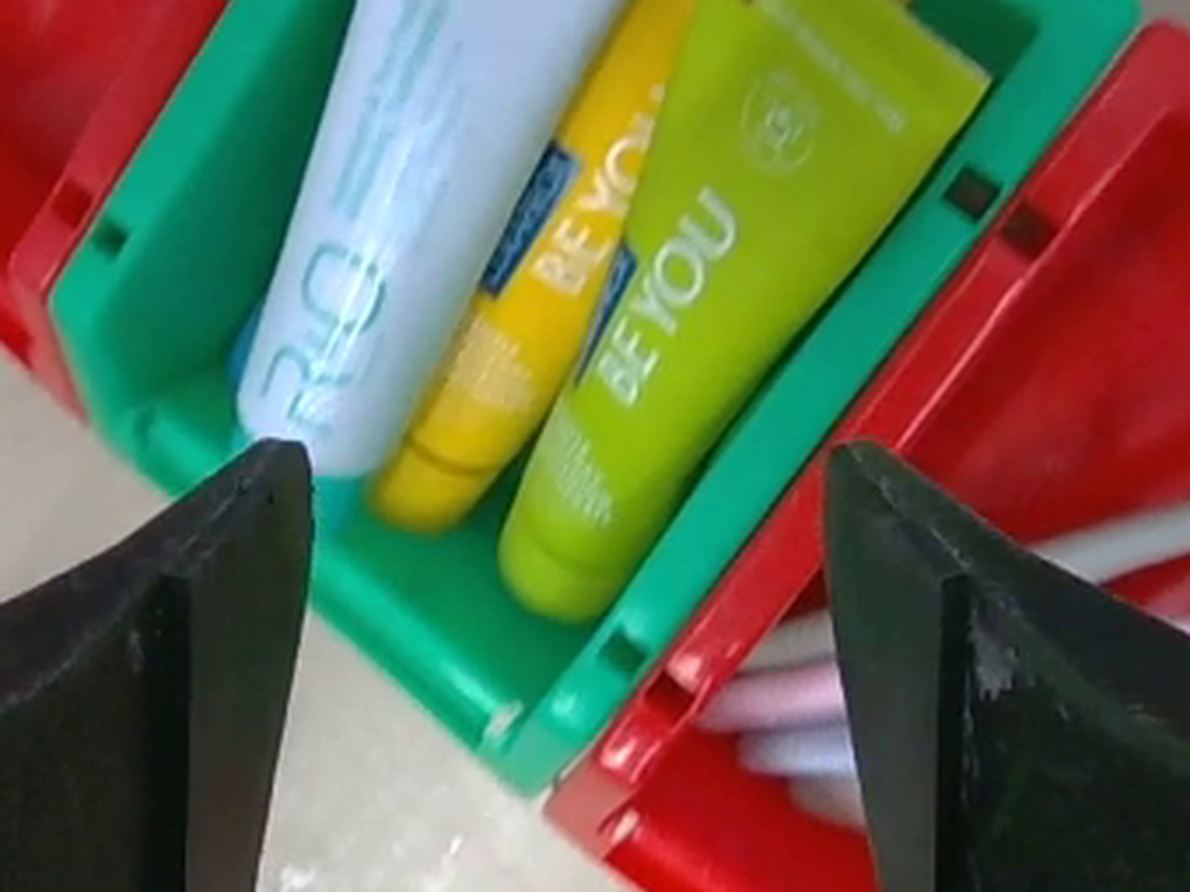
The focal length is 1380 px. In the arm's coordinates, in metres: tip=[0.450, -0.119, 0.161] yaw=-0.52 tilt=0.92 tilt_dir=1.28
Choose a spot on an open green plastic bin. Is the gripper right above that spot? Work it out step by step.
Open green plastic bin: pixel (187, 218)
Where the gripper would land: (700, 420)
Offset right in the picture ≈ -0.087 m
Offset up in the picture ≈ 0.034 m
Picture right, in the arm's axes = (cos(yaw), sin(yaw)) = (cos(-0.52), sin(-0.52)) = (0.868, -0.497)
Picture up, in the arm's axes = (-sin(yaw), cos(yaw)) = (0.497, 0.868)
Move = offset right × picture right + offset up × picture up = -0.087 × (0.868, -0.497) + 0.034 × (0.497, 0.868) = (-0.059, 0.073) m
New position = tip + move = (0.450, -0.119) + (-0.059, 0.073) = (0.391, -0.046) m
Length of the move = √((-0.059)² + 0.073²) = 0.094 m
Lined up (within 0.02 m)? 0.094 ≥ 0.02, so no
